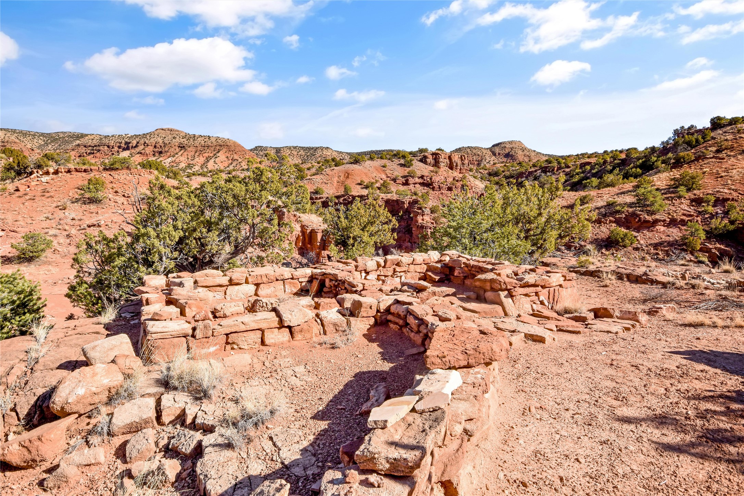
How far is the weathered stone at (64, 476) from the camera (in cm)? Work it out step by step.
Opposite edges: (44, 481), (80, 473)
Real span: about 38.9 cm
Span in pixels = sqrt((80 - 44)^2 + (481 - 473)^2) = 37 px
Focal length: about 340 px
Distance from the camera = focal length * real span / span in pixels = 340 * 38.9 / 37 = 357.5 cm
